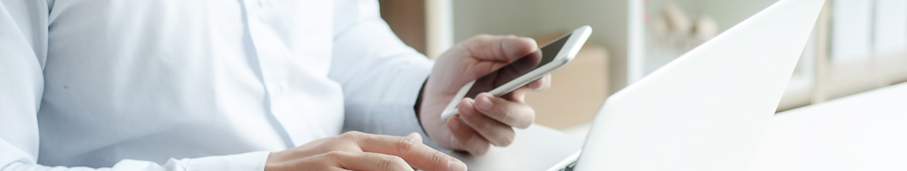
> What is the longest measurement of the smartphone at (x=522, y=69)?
Roughly 5.3 inches
